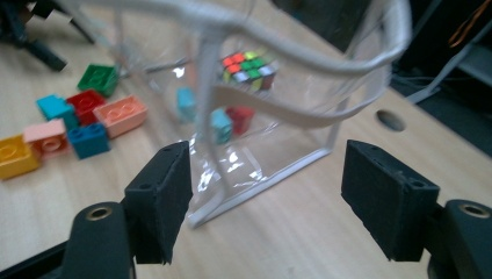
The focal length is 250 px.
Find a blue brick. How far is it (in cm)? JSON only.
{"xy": [87, 137], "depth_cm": 24.6}
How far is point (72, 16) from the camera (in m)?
0.369
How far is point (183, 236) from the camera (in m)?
0.231
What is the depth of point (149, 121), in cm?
31.0
